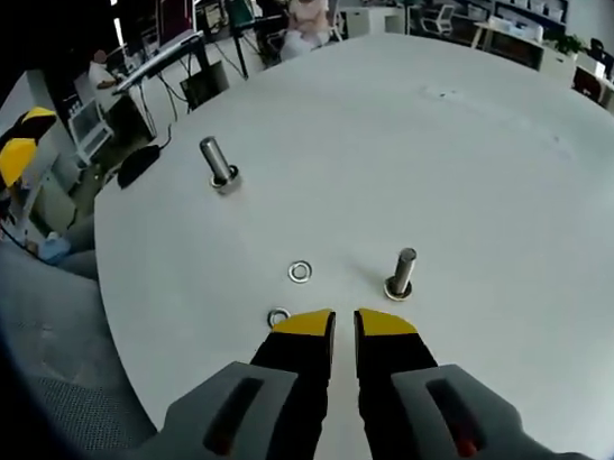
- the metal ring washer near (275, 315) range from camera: 158 millimetres
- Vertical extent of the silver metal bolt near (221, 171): 66 millimetres
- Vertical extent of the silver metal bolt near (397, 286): 61 millimetres
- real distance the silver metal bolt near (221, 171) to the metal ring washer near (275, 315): 160 millimetres
